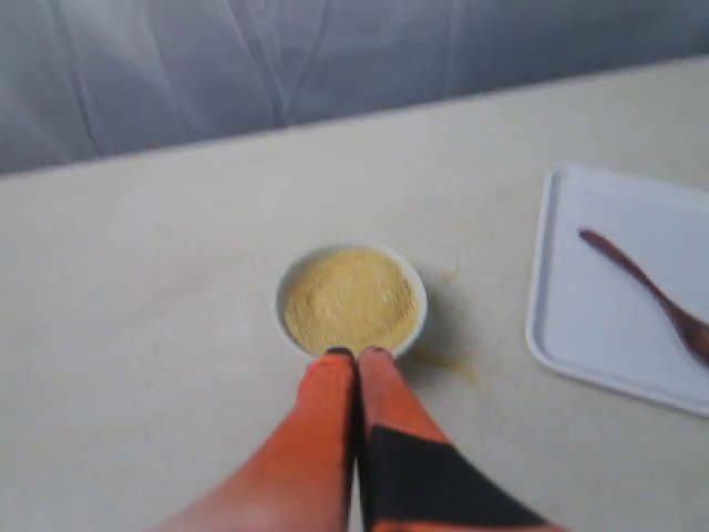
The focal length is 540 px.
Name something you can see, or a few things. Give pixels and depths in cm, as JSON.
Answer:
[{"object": "bowl", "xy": [290, 334], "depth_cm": 43.4}]

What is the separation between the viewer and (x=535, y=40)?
80.5 cm

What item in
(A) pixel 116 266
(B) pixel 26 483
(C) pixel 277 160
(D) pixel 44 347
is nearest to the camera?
(B) pixel 26 483

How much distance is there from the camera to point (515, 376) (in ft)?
1.498

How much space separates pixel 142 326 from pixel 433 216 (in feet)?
1.000

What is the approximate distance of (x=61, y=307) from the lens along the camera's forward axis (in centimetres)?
50.9

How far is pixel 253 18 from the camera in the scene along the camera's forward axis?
0.694 meters

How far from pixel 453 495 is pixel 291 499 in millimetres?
19

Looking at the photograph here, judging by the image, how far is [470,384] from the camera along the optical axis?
1.483 feet

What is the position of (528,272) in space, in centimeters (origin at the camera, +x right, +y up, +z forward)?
(17.0, -3.0, 52.7)

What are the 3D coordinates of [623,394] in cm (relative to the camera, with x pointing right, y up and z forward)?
(21.8, -12.3, 44.4)

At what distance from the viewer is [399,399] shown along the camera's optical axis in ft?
0.304

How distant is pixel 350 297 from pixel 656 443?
25.8 cm

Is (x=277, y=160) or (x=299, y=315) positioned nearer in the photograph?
(x=299, y=315)

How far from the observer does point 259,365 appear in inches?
18.37

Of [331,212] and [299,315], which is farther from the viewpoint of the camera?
[331,212]

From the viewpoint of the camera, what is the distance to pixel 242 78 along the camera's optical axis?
749 millimetres

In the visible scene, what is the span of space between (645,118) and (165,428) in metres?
0.635
